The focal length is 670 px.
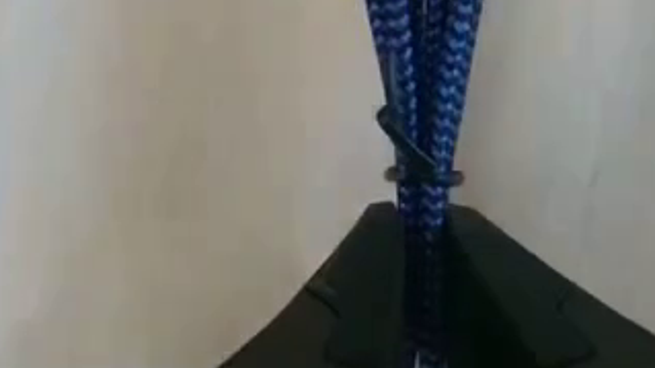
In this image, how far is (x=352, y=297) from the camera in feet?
0.24

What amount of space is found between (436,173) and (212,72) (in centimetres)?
6.5

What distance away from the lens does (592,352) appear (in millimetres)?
61

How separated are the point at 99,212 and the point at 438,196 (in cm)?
8.2

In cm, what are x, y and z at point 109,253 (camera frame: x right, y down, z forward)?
(-4.5, 1.4, 14.5)

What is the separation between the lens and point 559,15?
0.407ft

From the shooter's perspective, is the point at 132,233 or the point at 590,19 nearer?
the point at 590,19

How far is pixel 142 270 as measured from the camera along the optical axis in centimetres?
14.3

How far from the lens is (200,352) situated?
0.456 feet

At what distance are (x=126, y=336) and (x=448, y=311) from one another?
78mm

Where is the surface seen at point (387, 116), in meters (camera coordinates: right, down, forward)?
(0.009, -0.010, 0.095)

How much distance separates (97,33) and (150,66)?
0.050 ft

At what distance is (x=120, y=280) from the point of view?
144mm

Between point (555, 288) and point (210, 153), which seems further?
point (210, 153)

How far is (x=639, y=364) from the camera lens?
5.9cm

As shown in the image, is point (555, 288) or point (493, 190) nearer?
point (555, 288)

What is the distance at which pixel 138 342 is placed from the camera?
14.3 cm

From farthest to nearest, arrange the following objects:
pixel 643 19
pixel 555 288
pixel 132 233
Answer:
1. pixel 132 233
2. pixel 643 19
3. pixel 555 288

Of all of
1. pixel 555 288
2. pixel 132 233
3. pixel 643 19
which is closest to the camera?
pixel 555 288

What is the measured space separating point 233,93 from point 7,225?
58mm

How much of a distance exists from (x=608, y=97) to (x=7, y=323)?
13.3 centimetres

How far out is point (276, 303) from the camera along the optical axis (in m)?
0.14

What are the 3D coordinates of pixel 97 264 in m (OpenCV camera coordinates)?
(-0.048, 0.016, 0.146)
